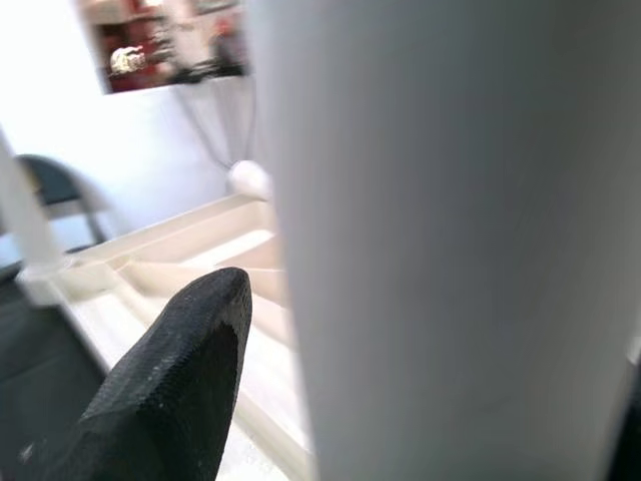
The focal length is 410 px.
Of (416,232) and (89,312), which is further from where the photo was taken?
(89,312)

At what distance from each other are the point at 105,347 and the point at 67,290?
108 millimetres

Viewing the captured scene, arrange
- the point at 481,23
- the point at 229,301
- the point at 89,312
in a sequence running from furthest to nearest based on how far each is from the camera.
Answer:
the point at 89,312, the point at 229,301, the point at 481,23

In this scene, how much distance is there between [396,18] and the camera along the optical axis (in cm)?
3.7

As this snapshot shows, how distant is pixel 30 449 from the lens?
0.236 meters

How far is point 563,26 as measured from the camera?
3.7cm

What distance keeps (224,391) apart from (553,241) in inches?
2.32

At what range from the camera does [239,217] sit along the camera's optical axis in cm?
49.9

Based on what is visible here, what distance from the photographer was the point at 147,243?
1.434 ft

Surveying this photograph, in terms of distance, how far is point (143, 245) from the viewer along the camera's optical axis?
0.434 m

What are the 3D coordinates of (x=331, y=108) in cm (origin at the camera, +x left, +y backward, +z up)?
(-0.1, -4.3, 1.4)

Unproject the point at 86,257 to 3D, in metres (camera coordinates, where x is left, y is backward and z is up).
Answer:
(0.231, -0.398, -0.020)

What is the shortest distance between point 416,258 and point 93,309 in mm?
360

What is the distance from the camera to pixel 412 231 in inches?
1.86

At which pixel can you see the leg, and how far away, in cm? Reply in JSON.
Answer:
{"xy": [452, 241], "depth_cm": 4.6}

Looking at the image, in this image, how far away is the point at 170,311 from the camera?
3.03 inches

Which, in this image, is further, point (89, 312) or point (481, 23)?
point (89, 312)

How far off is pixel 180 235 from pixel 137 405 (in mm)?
424
